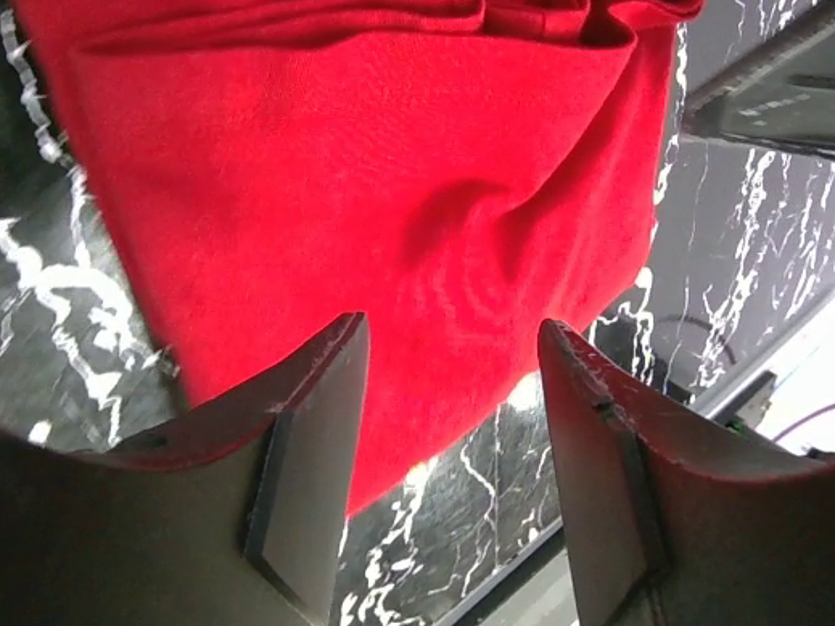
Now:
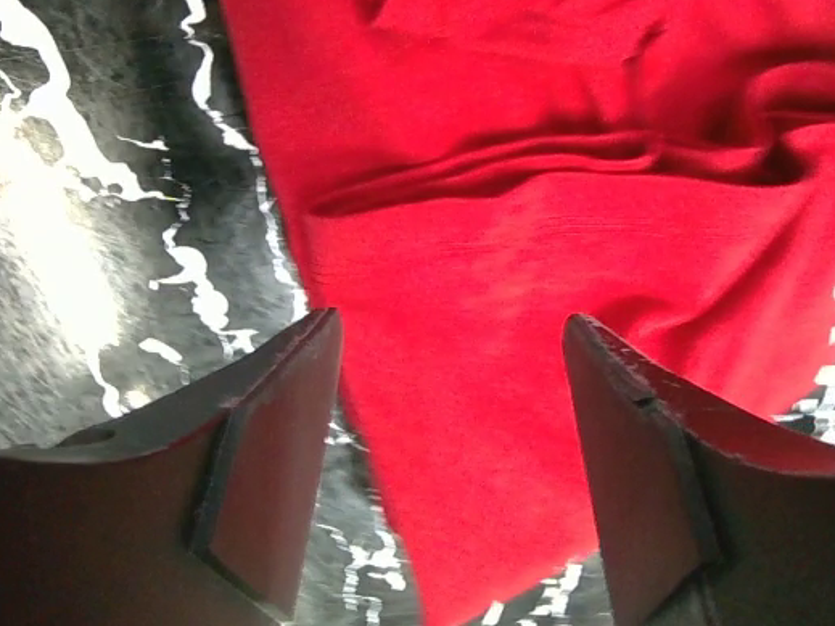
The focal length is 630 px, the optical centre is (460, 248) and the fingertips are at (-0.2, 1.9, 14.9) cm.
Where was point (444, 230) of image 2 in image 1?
[256, 90]
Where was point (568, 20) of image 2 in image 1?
out of view
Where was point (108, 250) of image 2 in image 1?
out of view
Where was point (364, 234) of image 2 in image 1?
[156, 86]
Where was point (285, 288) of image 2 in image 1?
[57, 169]
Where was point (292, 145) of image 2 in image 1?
out of view
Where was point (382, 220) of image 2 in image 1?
[179, 70]
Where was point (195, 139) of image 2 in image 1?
out of view
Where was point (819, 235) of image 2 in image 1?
[635, 121]
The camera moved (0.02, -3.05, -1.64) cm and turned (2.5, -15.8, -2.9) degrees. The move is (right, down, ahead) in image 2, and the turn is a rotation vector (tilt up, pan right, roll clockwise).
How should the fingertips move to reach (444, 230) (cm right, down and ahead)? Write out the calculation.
Same point in image 1: (256, 90)
Lens distortion: small
With the camera's turn undone = (256, 90) rotated by (-2.5, 15.8, 2.9) degrees = (444, 120)
Parallax in y = 120 − 230 = -110 px
Pixels from centre = 120 − 248 = -128 px
Depth = (focal length × move down − pixels from centre × move ahead) ÷ parallax = (630 × (-3.05) − (-128) × (-1.64)) ÷ (-110) = (-1921.5 − 209.92) ÷ (-110) = -2131.42 ÷ (-110) = 19.4 cm
Right of the camera = (x − centre x) × depth ÷ focal length = (444 − 460) × 19.4 ÷ 630 = -0.5 cm
Down from the camera = (y − centre y) × depth ÷ focal length = (230 − 248) × 19.4 ÷ 630 = -0.6 cm
Offset = (right, down, depth) − fingertips = (-0.5, -0.6, 19.4) − (-0.2, 1.9, 14.9) = (-0.3, -2.5, 4.5) cm
Between the fingers? no
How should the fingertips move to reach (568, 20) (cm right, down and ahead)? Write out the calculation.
Same point in image 1: out of view, so can't triangulate
Depth by eye ≈ 18.4 cm
Right of the camera = (x − centre x) × depth ÷ focal length = (568 − 460) × 18.4 ÷ 630 = 3.2 cm
Down from the camera = (y − centre y) × depth ÷ focal length = (20 − 248) × 18.4 ÷ 630 = -6.7 cm
Offset = (right, down, depth) − fingertips = (3.2, -6.7, 18.4) − (-0.2, 1.9, 14.9) = (3.4, -8.6, 3.5) cm
Between the fingers? no
